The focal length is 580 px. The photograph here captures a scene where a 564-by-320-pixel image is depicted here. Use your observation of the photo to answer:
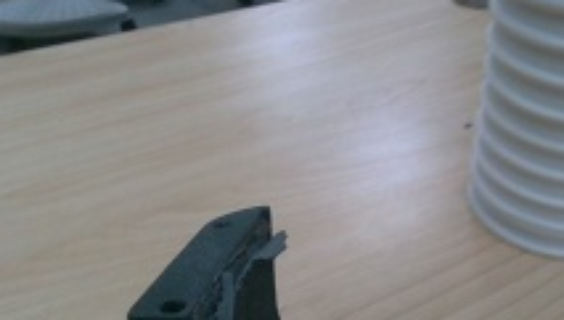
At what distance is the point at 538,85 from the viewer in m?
0.21

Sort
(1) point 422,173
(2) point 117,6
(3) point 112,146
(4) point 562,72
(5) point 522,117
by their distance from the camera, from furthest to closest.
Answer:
(2) point 117,6 > (3) point 112,146 > (1) point 422,173 > (5) point 522,117 > (4) point 562,72

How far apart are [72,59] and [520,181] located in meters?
0.33

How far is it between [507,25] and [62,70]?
320mm

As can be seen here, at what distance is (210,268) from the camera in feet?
0.27

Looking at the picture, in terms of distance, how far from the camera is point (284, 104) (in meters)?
0.37

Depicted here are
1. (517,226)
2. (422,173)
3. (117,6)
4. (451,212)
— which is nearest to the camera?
(517,226)

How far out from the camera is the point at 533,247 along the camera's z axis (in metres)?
0.24

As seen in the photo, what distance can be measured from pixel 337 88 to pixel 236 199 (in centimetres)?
12.5

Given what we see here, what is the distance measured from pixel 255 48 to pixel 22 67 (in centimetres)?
15.8

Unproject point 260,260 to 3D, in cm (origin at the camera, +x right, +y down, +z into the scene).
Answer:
(-0.3, 1.6, 9.1)

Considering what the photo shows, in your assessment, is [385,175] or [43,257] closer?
[43,257]

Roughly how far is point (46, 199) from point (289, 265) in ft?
0.44

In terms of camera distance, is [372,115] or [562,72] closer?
[562,72]

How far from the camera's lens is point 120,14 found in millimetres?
1965

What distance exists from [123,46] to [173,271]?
403mm

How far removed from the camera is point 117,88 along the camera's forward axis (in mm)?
402

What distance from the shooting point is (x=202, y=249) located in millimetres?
89

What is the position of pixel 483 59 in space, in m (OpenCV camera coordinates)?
(0.145, -0.073, 0.405)

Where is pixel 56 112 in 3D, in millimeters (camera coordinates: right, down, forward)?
(-133, -28, 383)

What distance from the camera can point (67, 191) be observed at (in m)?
0.31

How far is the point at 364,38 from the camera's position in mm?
446

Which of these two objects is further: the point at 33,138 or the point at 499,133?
the point at 33,138
